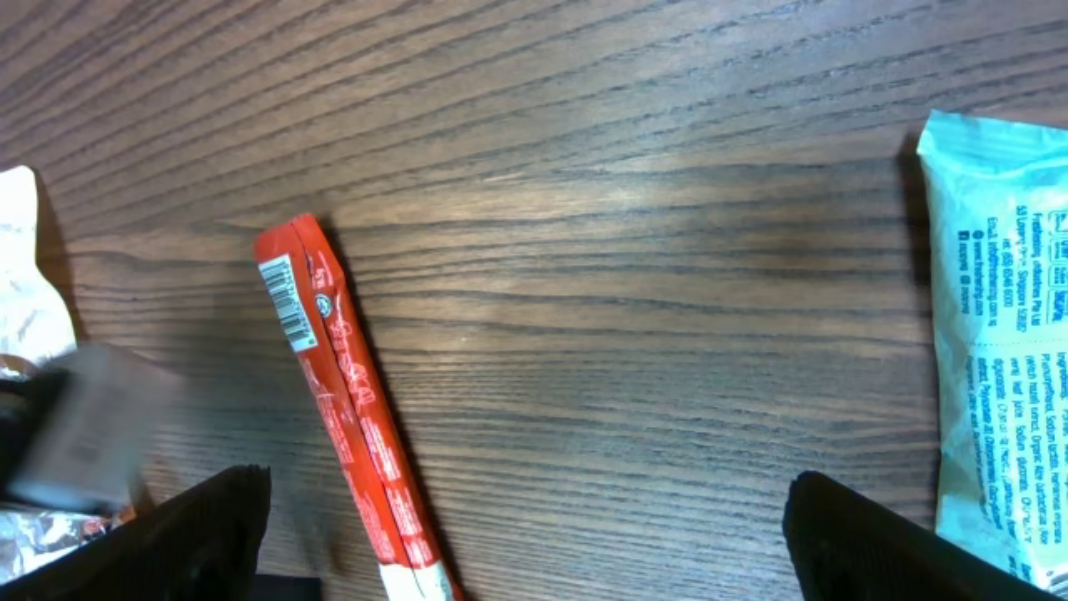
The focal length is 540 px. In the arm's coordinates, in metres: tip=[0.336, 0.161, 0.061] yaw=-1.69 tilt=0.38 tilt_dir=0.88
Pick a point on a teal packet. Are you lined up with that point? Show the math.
Teal packet: at (995, 161)
Spot straight below the gripper: (605, 368)
Offset right in the image ≈ 0.077 m
Offset up in the image ≈ 0.059 m
Image right, in the arm's axes = (cos(yaw), sin(yaw)) = (cos(-1.69), sin(-1.69)) = (-0.119, -0.993)
Image up, in the arm's axes = (-sin(yaw), cos(yaw)) = (0.993, -0.119)
Move = offset right * image right + offset up * image up = 0.077 * (-0.119, -0.993) + 0.059 * (0.993, -0.119) = (0.049, -0.083) m
Target = tip + move = (0.336, 0.161) + (0.049, -0.083) = (0.385, 0.078) m
Length of the move = sqrt(0.049^2 + (-0.083)^2) = 0.096 m
Lined up (within 0.02 m)? 0.096 >= 0.02, so no
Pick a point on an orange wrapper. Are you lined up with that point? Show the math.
Orange wrapper: at (302, 272)
Spot straight below the gripper: (605, 368)
Offset right in the image ≈ -0.098 m
Offset up in the image ≈ 0.023 m
Image right, in the arm's axes = (cos(yaw), sin(yaw)) = (cos(-1.69), sin(-1.69)) = (-0.119, -0.993)
Image up, in the arm's axes = (-sin(yaw), cos(yaw)) = (0.993, -0.119)
Move = offset right * image right + offset up * image up = -0.098 * (-0.119, -0.993) + 0.023 * (0.993, -0.119) = (0.035, 0.095) m
Target = tip + move = (0.336, 0.161) + (0.035, 0.095) = (0.371, 0.256) m
Length of the move = sqrt(0.035^2 + 0.095^2) = 0.101 m
Lined up (within 0.02 m)? 0.101 >= 0.02, so no
